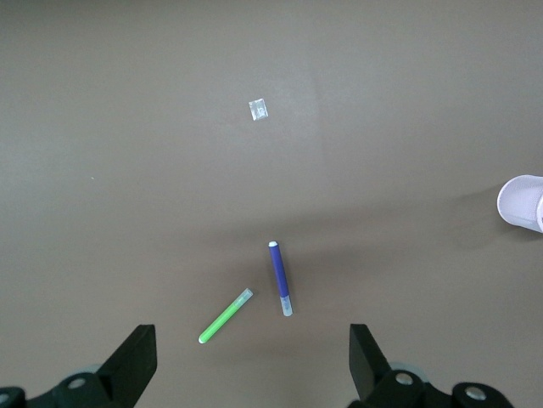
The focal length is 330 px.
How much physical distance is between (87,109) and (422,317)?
2.170 feet

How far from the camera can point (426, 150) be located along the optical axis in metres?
0.516

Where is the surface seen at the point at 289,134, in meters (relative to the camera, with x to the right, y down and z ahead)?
(0.025, -0.116, 0.524)

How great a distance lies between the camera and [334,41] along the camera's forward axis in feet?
1.630

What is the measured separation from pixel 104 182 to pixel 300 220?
33.8 centimetres

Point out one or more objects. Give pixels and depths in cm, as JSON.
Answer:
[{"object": "holder", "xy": [524, 201], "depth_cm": 46.8}, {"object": "green pen", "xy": [226, 315], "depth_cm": 57.2}, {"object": "purple pen", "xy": [279, 277], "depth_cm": 55.6}]

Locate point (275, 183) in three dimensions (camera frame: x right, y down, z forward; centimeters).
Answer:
(0.2, -4.0, 53.9)

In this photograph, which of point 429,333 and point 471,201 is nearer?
point 471,201

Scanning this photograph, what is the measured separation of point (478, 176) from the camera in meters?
0.518

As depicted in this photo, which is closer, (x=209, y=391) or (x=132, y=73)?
(x=132, y=73)

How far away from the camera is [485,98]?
0.498 m

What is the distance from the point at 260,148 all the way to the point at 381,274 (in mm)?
293

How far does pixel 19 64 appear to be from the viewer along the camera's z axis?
530 mm

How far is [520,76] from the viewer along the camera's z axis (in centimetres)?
49.0

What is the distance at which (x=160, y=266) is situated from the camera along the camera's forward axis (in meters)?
0.575

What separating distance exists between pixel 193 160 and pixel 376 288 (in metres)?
0.376

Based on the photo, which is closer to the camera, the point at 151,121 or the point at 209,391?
the point at 151,121

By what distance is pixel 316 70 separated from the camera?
50.6 cm
